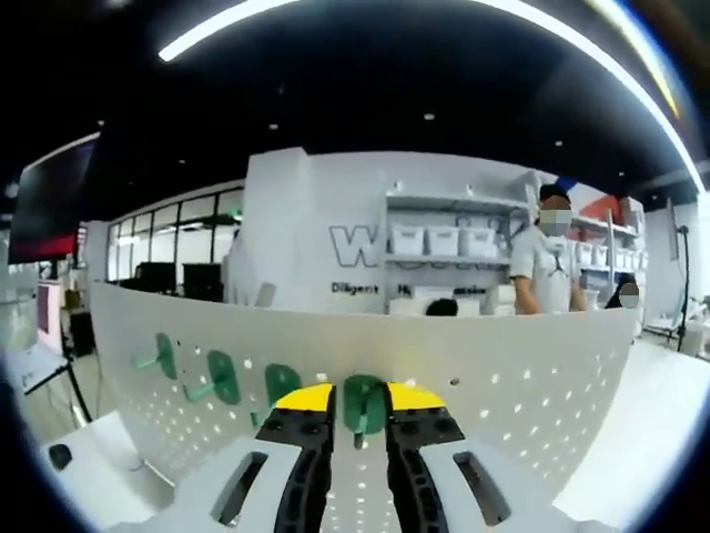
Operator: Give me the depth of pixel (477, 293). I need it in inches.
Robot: Estimated at 94.0 inches.
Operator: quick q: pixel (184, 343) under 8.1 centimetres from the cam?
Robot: No.
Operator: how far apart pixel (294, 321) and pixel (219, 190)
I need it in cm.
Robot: ~420.8 centimetres
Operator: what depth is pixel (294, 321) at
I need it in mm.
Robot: It's 130 millimetres away.
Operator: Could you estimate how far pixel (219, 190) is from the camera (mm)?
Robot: About 3299 millimetres from the camera.
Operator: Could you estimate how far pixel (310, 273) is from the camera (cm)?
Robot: 268.5 centimetres, roughly.
